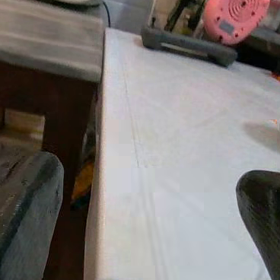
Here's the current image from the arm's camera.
Q: Which is further into the scene, the spot at [27, 187] or the spot at [104, 121]? Reply in plain English.
A: Seen from the camera, of the spot at [27, 187] and the spot at [104, 121] the further one is the spot at [104, 121].
Q: Which is further into the scene, the spot at [157, 224] or the spot at [106, 43]? Reply in plain English.
A: Seen from the camera, of the spot at [157, 224] and the spot at [106, 43] the further one is the spot at [106, 43].
Q: Which is further into the scene, the spot at [191, 153] or the spot at [248, 224]? Reply in plain English.
A: Seen from the camera, of the spot at [191, 153] and the spot at [248, 224] the further one is the spot at [191, 153].
